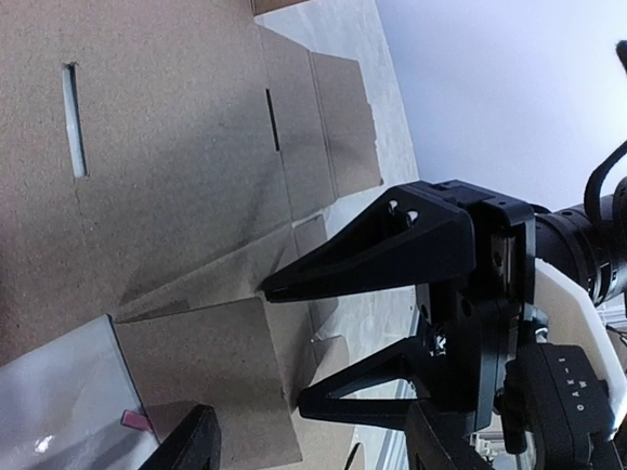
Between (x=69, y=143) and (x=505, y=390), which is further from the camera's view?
(x=505, y=390)

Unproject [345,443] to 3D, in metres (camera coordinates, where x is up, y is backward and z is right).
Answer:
(-0.134, -0.222, 0.021)

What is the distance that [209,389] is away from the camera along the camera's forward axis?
99 millimetres

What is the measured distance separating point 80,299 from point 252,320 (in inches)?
1.78

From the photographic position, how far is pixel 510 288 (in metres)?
0.135

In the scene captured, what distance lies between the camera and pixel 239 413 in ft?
0.337

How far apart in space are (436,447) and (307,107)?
0.190m

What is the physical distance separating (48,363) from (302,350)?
127 mm

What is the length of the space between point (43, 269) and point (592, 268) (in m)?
0.204

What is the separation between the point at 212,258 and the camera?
0.130 meters

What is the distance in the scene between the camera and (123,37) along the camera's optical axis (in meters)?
0.096

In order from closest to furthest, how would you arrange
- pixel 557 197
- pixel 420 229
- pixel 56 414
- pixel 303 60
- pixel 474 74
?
1. pixel 56 414
2. pixel 420 229
3. pixel 303 60
4. pixel 474 74
5. pixel 557 197

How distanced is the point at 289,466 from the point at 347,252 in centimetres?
10.5

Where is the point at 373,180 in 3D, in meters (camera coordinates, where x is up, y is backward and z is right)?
(0.047, -0.325, 0.051)

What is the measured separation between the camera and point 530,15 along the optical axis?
46.1 centimetres

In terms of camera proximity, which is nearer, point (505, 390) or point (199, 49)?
point (505, 390)

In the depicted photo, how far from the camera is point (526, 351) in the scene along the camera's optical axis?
0.334ft

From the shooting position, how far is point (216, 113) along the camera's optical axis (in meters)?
0.138

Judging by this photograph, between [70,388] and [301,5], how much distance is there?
0.247m

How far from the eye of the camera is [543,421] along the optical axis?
0.075 meters

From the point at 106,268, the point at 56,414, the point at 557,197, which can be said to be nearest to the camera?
the point at 56,414

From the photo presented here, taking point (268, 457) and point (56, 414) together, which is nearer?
point (56, 414)

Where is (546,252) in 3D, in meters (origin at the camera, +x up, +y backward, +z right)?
(-0.008, -0.147, 0.102)
